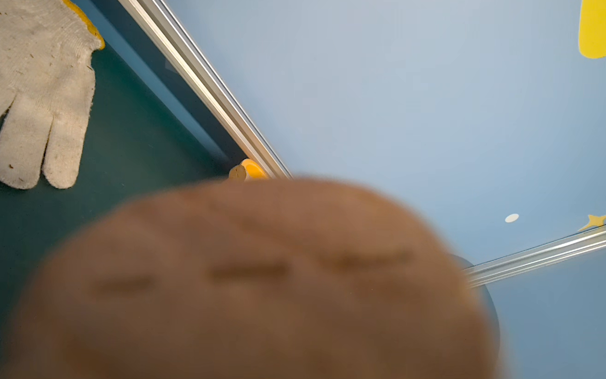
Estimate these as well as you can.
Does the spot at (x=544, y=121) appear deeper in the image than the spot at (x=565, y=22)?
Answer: yes
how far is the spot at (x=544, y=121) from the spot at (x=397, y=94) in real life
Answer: 23.6 centimetres
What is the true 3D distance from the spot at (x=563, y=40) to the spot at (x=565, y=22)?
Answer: 2.3 centimetres
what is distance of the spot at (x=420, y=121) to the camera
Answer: 50.4 centimetres
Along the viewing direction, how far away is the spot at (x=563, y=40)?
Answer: 45.3 centimetres
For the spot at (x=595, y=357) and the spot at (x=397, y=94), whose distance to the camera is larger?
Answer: the spot at (x=595, y=357)
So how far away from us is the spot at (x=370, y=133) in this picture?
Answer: 50.5 centimetres
